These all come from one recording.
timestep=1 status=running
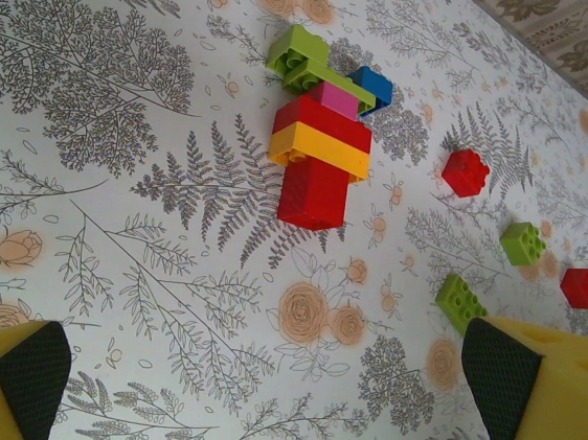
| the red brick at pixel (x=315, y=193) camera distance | 10.2 in |
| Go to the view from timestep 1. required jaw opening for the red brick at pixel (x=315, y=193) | 1.7 in |
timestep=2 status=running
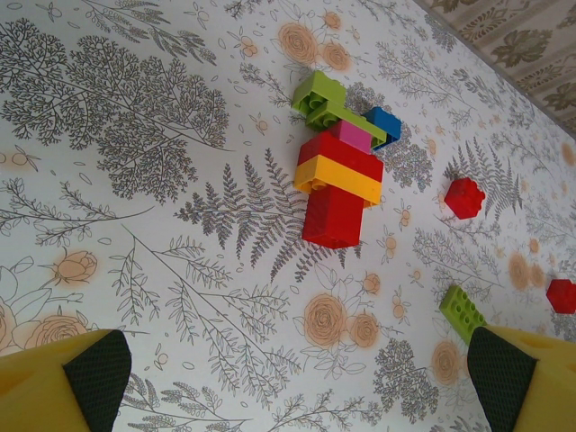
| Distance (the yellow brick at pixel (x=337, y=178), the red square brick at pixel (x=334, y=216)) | 1.2 in |
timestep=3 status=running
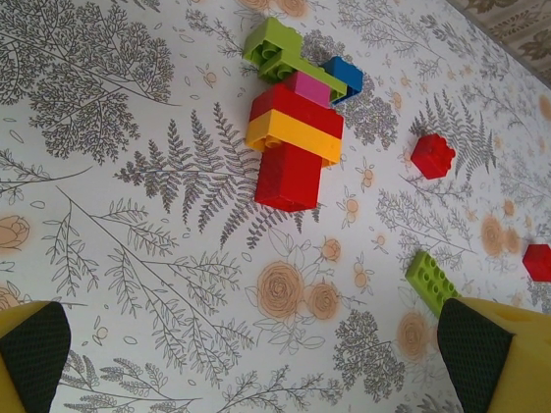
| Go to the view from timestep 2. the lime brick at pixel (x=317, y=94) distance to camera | 10.8 in |
